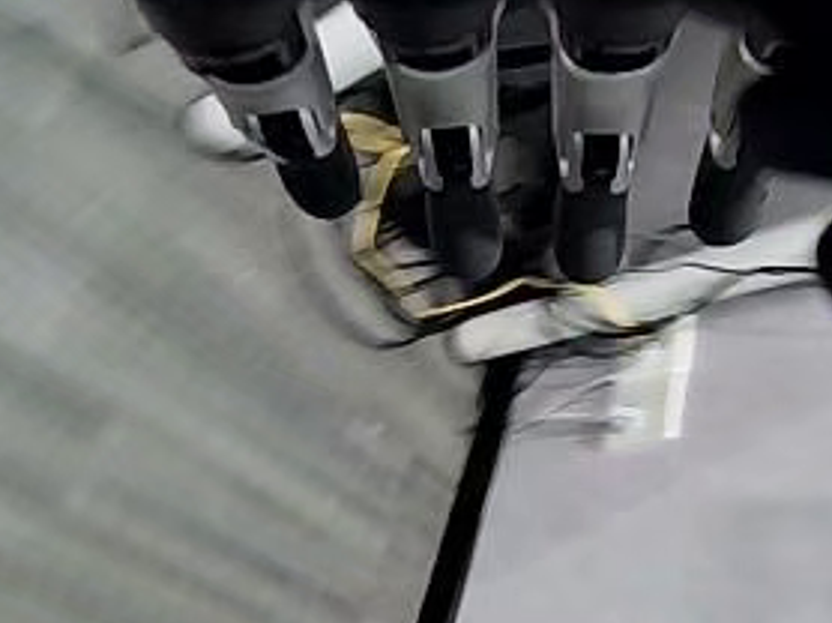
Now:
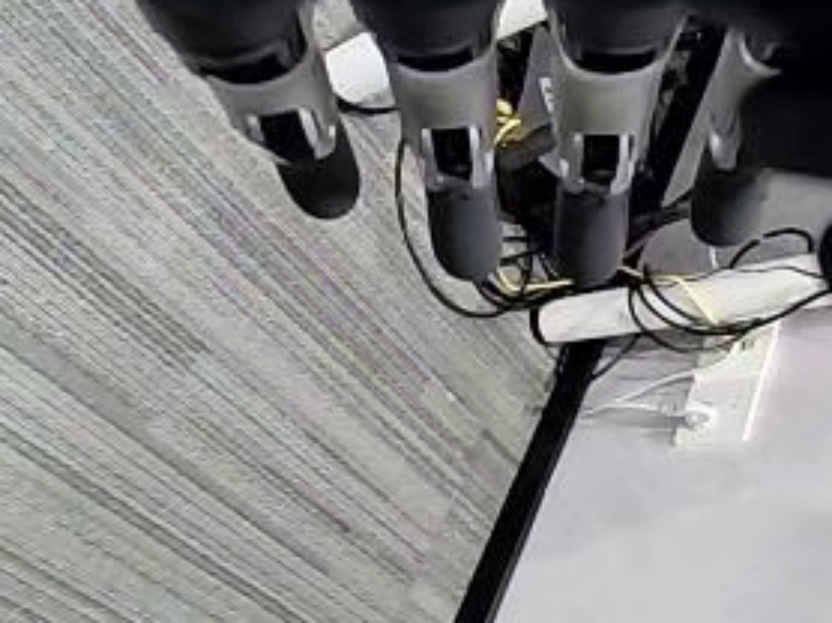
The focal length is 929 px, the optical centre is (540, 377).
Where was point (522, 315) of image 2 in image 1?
[437, 339]
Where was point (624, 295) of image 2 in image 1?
[535, 307]
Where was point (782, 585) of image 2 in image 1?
[723, 576]
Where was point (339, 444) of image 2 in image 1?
[268, 490]
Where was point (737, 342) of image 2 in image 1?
[652, 342]
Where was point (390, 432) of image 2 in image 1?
[320, 472]
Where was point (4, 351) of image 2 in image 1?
out of view
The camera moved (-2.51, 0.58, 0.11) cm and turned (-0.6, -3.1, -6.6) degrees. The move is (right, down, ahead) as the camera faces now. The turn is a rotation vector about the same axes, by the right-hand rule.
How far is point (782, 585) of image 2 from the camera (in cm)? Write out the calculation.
Match in image 1: (723, 576)
Lens distortion: small
With the camera's turn undone = (723, 576) rotated by (0.6, 3.1, 6.6) degrees = (751, 591)
Parallax in x = 751 - 782 = -31 px
Pixels from centre = 751 - 540 = 211 px
Depth = (focal length × move right - pixels from centre × move ahead) / parallax = (929 × (-2.51) - 211 × 0.11) / (-31) = (-2331.79 - 23.21) / (-31) = -2355 / (-31) = 76.0 cm
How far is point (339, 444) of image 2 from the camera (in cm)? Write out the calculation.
Match in image 1: (268, 490)
Lens distortion: small
With the camera's turn undone = (268, 490) rotated by (0.6, 3.1, 6.6) degrees = (312, 450)
Parallax in x = 312 - 339 = -27 px
Pixels from centre = 312 - 540 = -228 px
Depth = (focal length × move right - pixels from centre × move ahead) / parallax = (929 × (-2.51) - (-228) × 0.11) / (-27) = (-2331.79 - (-25.08)) / (-27) = -2306.71 / (-27) = 85.4 cm
